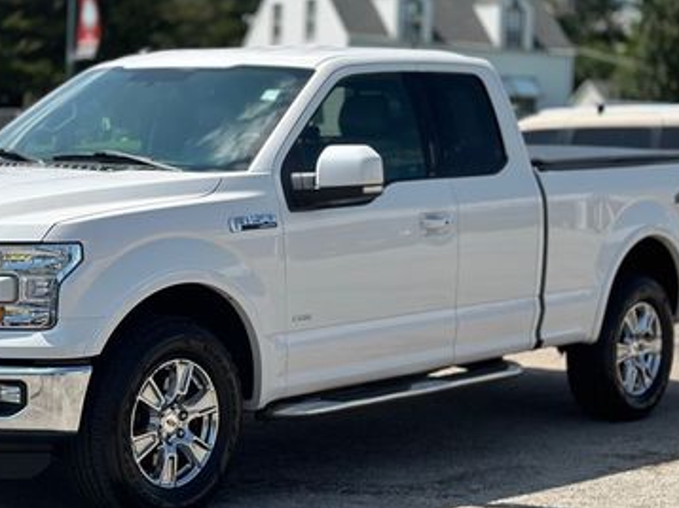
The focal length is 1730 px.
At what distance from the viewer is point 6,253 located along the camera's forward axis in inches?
258

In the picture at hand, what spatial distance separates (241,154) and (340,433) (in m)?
2.25

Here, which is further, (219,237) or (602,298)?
(602,298)

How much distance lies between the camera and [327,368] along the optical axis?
7.83m

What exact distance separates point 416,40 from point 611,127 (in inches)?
1900

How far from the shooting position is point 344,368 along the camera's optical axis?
7.93m

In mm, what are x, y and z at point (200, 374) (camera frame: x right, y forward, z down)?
(-579, 7162, 501)

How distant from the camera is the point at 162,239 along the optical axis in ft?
22.9

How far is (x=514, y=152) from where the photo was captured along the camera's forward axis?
29.8ft

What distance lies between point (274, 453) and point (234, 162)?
1803 mm

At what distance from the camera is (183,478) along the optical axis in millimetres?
7100

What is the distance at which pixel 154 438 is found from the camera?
698 centimetres

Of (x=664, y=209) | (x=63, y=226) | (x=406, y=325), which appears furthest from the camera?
(x=664, y=209)

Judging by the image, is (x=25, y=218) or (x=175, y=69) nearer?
(x=25, y=218)

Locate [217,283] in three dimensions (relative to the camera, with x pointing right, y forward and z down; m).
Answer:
(-0.51, 7.19, 0.12)

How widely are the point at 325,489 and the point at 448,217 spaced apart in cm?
151

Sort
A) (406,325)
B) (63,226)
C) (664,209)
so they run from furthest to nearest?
(664,209) → (406,325) → (63,226)

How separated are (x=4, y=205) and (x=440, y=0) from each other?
62.3 metres

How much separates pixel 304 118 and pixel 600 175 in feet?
8.17

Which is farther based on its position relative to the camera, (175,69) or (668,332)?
(668,332)

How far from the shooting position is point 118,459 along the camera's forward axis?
6764 mm

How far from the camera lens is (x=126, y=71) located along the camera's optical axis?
8603 millimetres

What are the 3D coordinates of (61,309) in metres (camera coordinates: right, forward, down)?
(-1.07, 6.59, 0.21)
